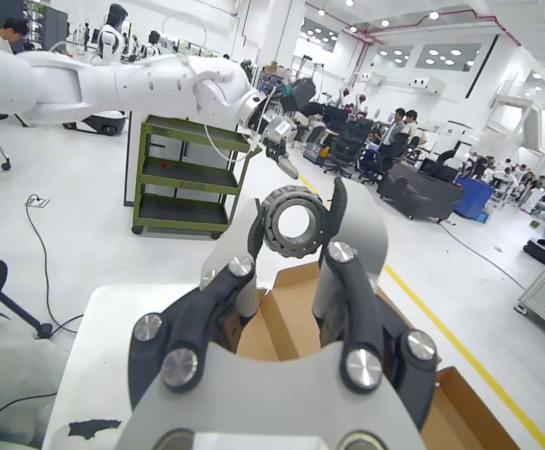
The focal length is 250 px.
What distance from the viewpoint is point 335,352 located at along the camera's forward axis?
6.4cm

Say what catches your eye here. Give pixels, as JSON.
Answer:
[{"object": "ring", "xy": [294, 222]}]

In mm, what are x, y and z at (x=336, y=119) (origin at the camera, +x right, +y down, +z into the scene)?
(1035, -1706, 3759)

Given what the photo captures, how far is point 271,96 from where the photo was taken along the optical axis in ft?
1.395

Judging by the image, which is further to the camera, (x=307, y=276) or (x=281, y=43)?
(x=281, y=43)

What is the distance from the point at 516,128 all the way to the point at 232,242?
654.9 cm

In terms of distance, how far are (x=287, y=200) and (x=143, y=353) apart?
3.28 inches

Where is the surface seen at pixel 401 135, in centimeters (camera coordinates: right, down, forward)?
(190.1, -132.1, 336.4)

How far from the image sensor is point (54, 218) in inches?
60.28

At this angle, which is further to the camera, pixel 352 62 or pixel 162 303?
pixel 352 62

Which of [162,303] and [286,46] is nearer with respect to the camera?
[162,303]

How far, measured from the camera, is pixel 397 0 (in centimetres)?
447.0

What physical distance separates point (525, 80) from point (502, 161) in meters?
1.807

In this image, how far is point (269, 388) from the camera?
5.9 cm

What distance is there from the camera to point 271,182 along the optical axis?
295.0cm

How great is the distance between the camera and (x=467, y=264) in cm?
258.5

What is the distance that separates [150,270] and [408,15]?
7461mm

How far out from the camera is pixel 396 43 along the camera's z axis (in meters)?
5.559
